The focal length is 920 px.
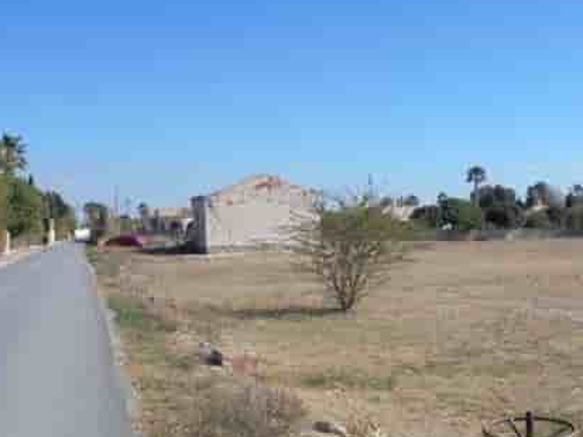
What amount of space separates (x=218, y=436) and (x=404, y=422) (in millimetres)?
2819

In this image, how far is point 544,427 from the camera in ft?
31.0

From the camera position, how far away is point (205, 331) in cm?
2010

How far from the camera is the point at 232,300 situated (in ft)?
97.7

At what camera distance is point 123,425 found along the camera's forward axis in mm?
9271

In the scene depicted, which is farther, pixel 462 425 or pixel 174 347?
pixel 174 347

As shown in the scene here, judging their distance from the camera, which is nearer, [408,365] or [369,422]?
[369,422]

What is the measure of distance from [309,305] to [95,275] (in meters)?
16.0

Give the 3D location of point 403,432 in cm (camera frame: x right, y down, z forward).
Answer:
(120, 229, 990)

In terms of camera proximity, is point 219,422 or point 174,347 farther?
point 174,347

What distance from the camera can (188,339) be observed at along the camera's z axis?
17.8 meters

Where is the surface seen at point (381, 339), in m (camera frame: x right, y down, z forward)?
(1.87, 2.49, 19.05)

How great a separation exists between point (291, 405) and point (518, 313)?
15282mm

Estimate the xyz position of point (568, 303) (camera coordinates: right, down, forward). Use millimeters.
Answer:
(7943, 2456, 26150)

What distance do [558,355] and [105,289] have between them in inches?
771

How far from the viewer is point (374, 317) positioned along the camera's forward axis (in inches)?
928

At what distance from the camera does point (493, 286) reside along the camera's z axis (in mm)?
34250

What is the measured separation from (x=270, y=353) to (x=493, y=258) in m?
46.4

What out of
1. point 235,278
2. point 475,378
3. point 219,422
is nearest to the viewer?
point 219,422

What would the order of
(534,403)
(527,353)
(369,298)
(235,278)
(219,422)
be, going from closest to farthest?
1. (219,422)
2. (534,403)
3. (527,353)
4. (369,298)
5. (235,278)

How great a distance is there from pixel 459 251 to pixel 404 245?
51.5 meters

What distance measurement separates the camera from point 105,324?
19654 millimetres

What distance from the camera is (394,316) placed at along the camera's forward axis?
2386 centimetres
